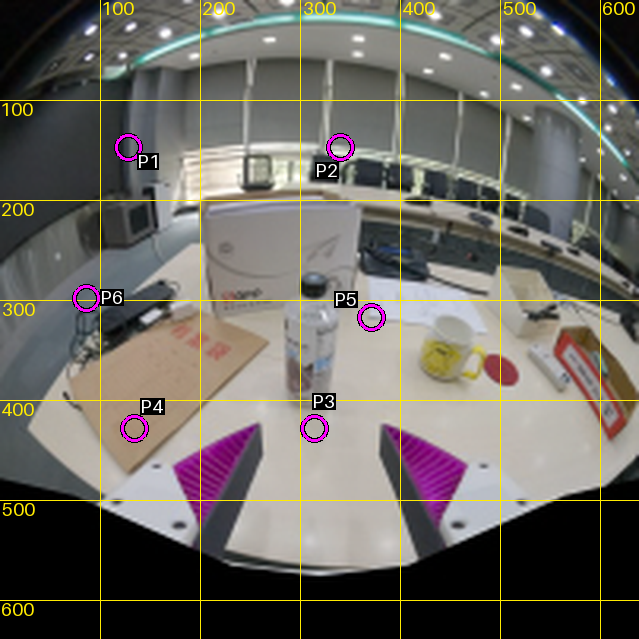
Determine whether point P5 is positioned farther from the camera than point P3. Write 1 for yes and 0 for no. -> 1
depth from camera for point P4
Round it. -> 31 cm
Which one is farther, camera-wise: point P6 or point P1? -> Point P1
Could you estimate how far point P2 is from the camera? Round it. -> 431 cm
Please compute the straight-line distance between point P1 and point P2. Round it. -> 370 cm
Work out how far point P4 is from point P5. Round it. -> 51 cm
